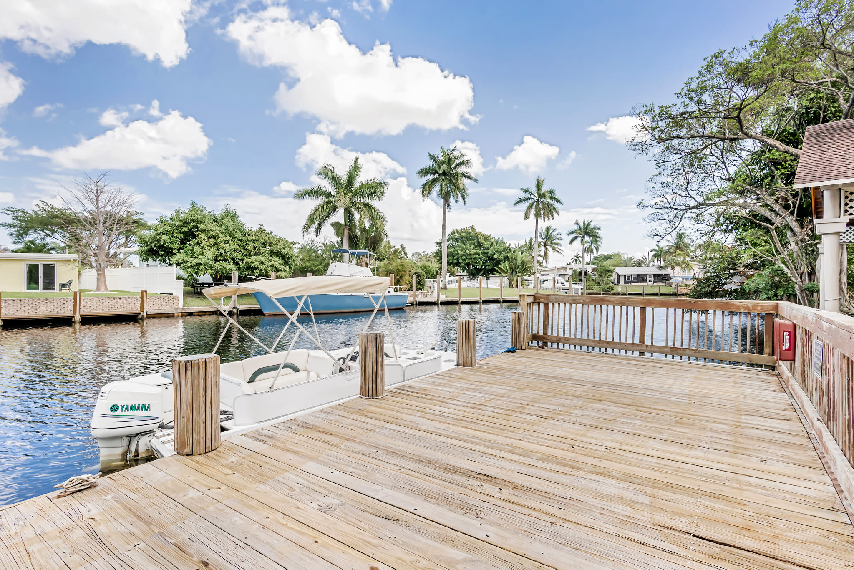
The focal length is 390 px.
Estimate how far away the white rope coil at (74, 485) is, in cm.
265.8
